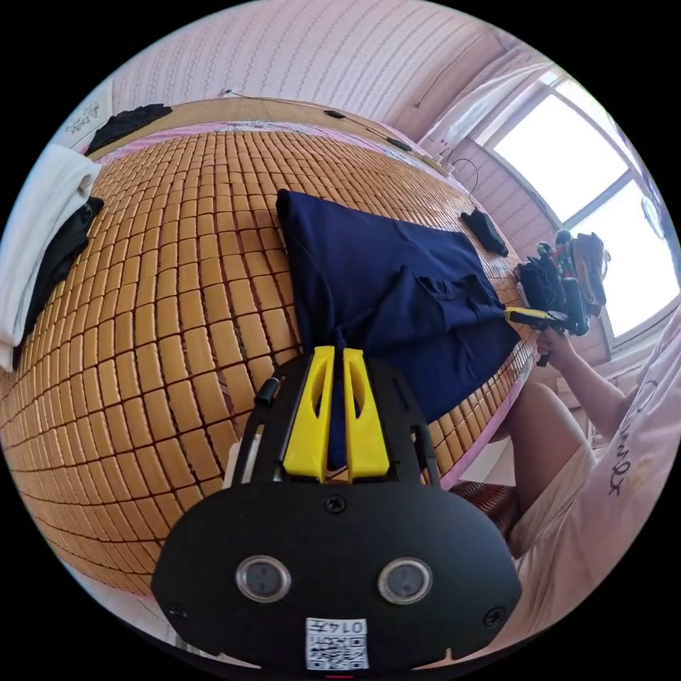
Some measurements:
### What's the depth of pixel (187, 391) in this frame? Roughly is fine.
0.15 m.

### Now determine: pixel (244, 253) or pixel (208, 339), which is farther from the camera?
Pixel (244, 253).

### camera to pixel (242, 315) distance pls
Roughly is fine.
0.20 m.

